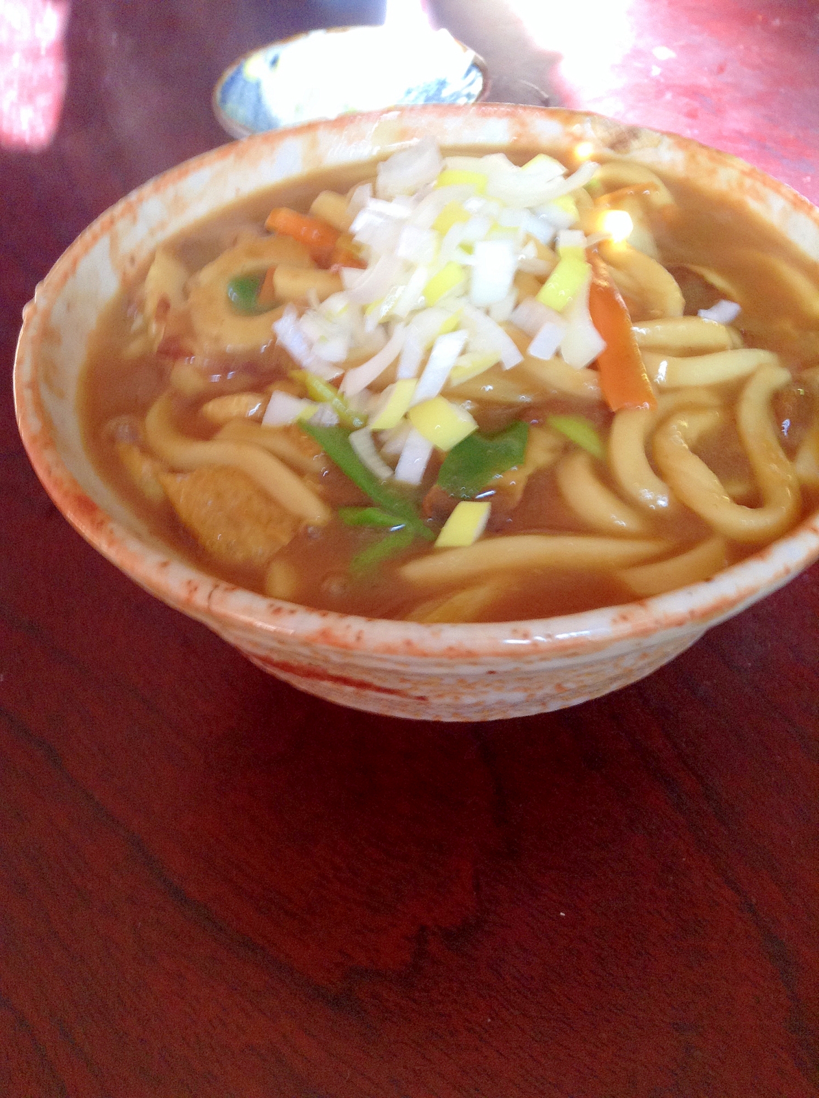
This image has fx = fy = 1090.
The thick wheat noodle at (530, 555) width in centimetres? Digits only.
0.7

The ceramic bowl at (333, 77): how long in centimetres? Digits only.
10.6

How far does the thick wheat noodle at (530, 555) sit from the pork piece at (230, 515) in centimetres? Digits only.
6.6

